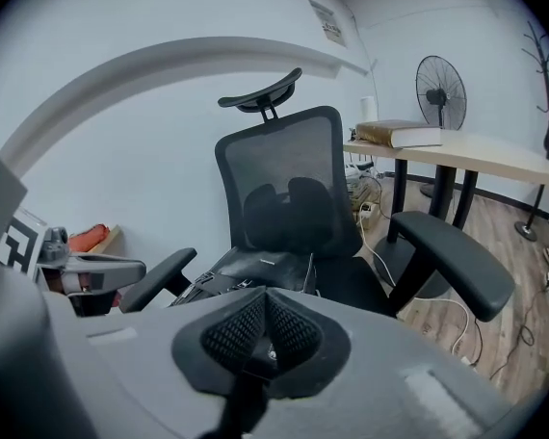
1. Find the distance between the spot at (x=287, y=173) and the camera. Use inches. A rough figure will do. Digits only.
19
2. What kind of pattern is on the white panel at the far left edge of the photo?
Black blocky square shapes
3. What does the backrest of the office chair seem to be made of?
Mesh fabric
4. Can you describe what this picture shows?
A wide-angle view over a gripper shows a black office chair in a white-walled room, with a table holding a thick book and a black standing fan behind it.
5. How far off is the spot at (x=248, y=268) from whoever took this picture (inches)? A rough figure will do. Digits only.
14
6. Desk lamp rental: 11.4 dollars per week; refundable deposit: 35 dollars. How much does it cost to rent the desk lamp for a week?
Renting the desk lamp costs 11.4 dollars per week.
